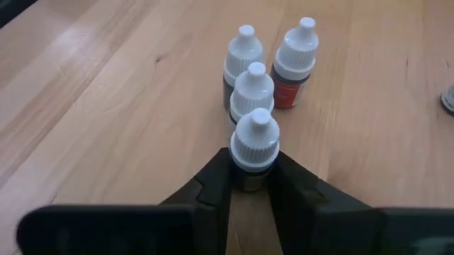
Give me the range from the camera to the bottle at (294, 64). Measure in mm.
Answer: 96 millimeters.
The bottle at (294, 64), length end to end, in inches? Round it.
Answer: 2 inches.
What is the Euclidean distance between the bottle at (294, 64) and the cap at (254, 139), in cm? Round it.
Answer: 5 centimeters.
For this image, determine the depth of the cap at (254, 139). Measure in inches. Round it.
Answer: 3 inches.
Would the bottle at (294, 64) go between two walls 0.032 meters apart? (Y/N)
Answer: Y.
